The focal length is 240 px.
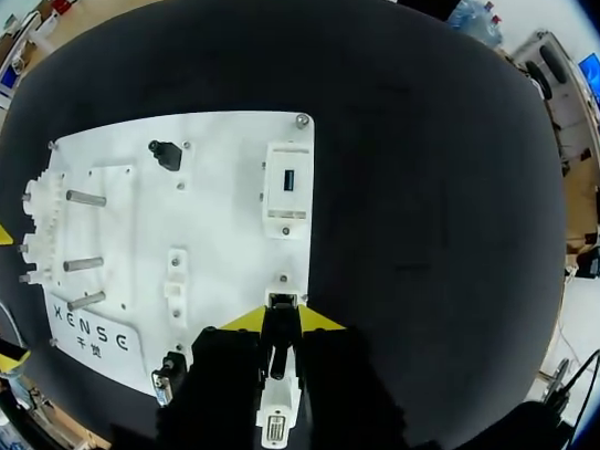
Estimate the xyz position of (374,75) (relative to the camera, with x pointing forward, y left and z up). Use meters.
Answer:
(0.170, -0.067, 0.132)

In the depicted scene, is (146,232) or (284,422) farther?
(146,232)

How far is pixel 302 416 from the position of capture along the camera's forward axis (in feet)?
0.50

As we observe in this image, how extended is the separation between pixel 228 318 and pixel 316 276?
69 mm

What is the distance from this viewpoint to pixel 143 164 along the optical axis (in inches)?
5.91

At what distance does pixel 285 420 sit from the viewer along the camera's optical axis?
0.312 ft

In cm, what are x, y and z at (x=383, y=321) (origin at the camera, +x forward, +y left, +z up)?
(16.2, -6.5, -7.4)

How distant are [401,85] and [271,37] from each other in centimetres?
12.9

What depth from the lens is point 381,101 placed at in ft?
0.55

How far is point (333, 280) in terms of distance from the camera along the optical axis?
0.16 meters

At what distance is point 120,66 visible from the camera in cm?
15.6

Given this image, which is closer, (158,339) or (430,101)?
(158,339)

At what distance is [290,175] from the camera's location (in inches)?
5.35

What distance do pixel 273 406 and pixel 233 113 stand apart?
0.635 ft

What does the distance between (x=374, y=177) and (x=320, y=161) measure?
4.1cm

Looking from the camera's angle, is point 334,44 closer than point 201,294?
No

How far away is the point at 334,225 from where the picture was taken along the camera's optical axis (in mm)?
162

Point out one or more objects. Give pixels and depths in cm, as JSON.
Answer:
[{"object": "small socket", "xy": [282, 296], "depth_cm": 13.7}, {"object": "short black Ethernet plug", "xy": [280, 335], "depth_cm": 9.4}]
